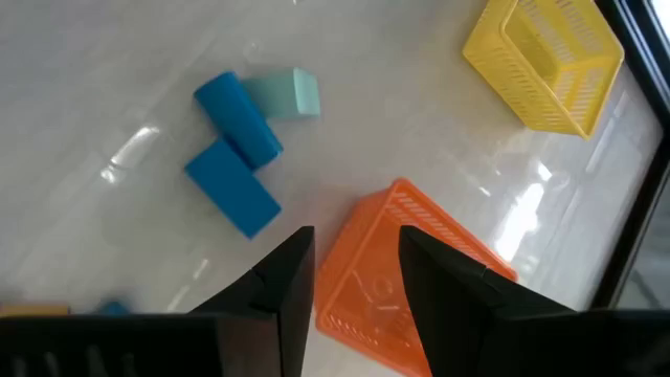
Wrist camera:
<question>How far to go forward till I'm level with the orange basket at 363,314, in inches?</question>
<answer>Close to 5.1in.</answer>
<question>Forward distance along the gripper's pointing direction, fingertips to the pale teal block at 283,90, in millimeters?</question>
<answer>That'd be 136mm.</answer>
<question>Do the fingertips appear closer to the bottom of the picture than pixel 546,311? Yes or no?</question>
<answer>No.</answer>
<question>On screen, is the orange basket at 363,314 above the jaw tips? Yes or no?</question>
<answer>No.</answer>
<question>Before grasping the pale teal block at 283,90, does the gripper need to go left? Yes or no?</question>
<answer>yes</answer>
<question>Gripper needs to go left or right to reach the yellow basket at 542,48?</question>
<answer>Going by the photo, right.</answer>
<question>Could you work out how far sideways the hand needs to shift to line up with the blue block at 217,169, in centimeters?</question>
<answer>About 8.2cm left.</answer>
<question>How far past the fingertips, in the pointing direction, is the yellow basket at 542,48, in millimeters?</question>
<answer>Still 295mm.</answer>
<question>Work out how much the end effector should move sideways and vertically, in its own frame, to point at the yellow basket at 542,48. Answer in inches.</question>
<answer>Shift 8.4in right and 2.6in up.</answer>
